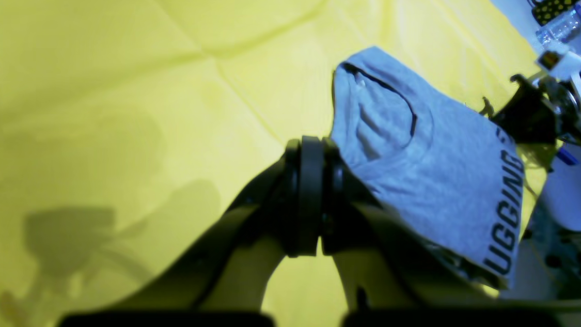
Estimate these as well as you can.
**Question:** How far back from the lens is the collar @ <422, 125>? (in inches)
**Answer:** Approx. 13.6 inches.

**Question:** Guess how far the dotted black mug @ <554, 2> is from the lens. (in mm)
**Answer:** Approx. 647 millimeters.

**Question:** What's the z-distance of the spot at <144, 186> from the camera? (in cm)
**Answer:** Approx. 22.4 centimeters.

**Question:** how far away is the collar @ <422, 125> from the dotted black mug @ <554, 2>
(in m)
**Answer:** Approx. 0.661 meters.

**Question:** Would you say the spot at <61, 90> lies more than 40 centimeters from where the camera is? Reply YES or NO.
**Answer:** NO.

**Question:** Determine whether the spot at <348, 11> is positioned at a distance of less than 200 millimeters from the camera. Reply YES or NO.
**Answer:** NO.

